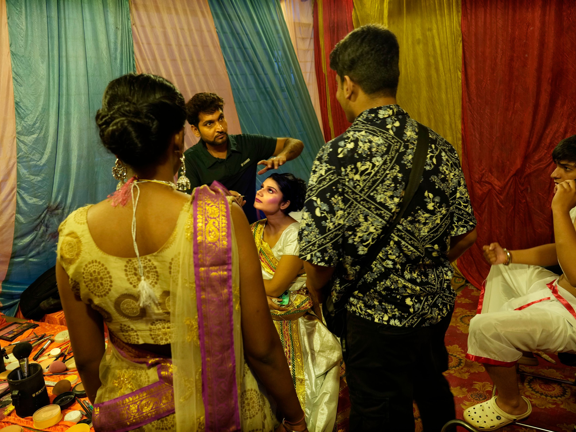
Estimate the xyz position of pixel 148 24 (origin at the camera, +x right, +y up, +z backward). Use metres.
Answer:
(-1.24, 1.71, -3.83)

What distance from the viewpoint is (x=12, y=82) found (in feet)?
11.3

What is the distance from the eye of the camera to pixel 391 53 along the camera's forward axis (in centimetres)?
142

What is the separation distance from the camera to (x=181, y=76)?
158 inches

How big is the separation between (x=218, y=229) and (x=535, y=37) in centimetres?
327

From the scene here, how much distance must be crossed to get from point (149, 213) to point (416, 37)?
353 cm

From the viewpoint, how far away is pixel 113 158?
3.91 m

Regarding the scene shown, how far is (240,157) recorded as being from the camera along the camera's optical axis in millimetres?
2879

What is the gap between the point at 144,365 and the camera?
1.09m

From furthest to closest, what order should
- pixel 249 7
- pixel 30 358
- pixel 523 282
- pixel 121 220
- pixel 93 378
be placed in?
pixel 249 7
pixel 30 358
pixel 523 282
pixel 93 378
pixel 121 220

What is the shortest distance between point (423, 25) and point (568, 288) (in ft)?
8.48

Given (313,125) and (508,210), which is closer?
(508,210)

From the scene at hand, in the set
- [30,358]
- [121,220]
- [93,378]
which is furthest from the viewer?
[30,358]

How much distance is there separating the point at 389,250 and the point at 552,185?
2610 mm

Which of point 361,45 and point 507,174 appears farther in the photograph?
point 507,174

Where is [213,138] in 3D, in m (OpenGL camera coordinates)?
(-0.48, 0.49, -2.74)

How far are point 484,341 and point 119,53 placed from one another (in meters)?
3.54

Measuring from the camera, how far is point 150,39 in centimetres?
385

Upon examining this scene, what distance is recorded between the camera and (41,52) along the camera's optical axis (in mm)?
3472

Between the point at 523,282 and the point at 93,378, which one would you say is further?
the point at 523,282

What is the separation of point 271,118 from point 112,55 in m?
1.61

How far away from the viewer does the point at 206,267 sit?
39.9 inches

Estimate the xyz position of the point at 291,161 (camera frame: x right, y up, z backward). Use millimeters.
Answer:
(35, 579, -4634)
